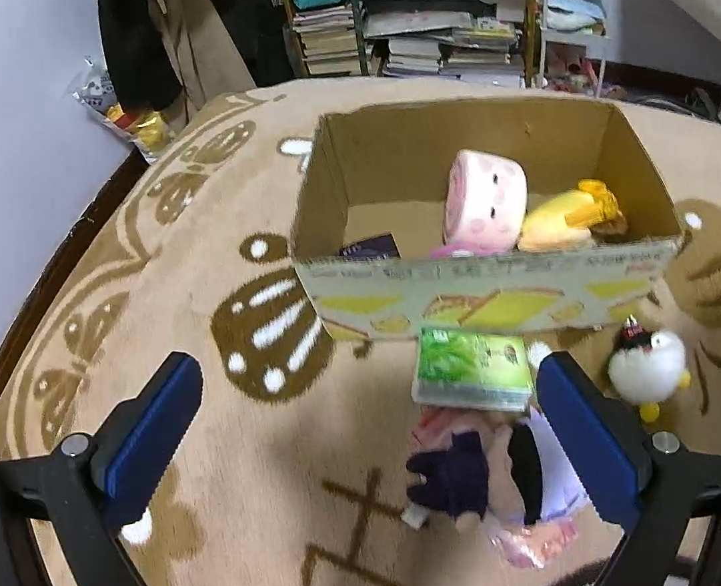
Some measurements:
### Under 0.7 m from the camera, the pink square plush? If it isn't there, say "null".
Yes

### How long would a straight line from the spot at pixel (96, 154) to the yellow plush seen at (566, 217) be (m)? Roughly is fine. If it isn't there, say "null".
Roughly 1.32 m

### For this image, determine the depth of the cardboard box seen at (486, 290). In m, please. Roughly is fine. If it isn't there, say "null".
Roughly 0.24 m

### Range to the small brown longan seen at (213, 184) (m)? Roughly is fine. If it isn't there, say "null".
null

